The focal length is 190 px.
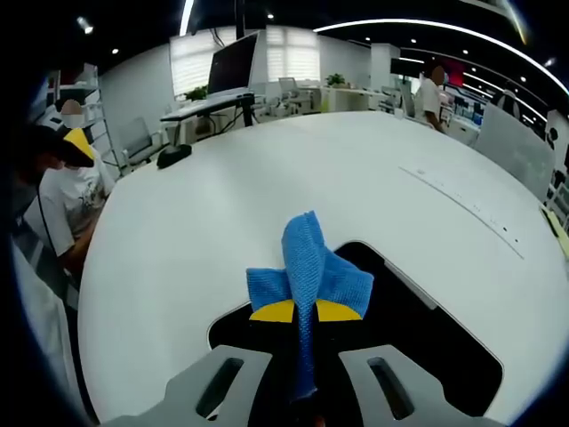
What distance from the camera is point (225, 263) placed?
163mm

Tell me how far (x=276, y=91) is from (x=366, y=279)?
14.727ft

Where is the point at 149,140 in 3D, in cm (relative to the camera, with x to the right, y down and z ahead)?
(-207.2, -110.4, 186.4)

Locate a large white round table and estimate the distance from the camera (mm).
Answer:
(222, 213), 217 mm

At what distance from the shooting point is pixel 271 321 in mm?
79

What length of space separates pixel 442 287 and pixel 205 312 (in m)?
0.210

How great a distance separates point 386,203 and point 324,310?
18.0 cm

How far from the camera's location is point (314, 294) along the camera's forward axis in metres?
0.106

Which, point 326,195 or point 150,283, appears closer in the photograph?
point 150,283

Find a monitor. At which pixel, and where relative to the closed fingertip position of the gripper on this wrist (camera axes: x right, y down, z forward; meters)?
(233,63), offset (-0.246, -0.628, 0.359)

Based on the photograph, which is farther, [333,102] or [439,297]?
[333,102]

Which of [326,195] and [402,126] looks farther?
[402,126]

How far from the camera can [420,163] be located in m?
0.322

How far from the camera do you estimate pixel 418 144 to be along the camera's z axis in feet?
1.367

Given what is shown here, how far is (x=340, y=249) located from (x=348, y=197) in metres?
0.092

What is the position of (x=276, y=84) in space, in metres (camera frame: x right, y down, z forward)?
(-0.470, -3.016, 3.443)

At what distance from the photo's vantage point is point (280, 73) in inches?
141.36

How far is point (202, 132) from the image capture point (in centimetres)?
277.3

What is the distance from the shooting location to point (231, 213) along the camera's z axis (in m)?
0.219
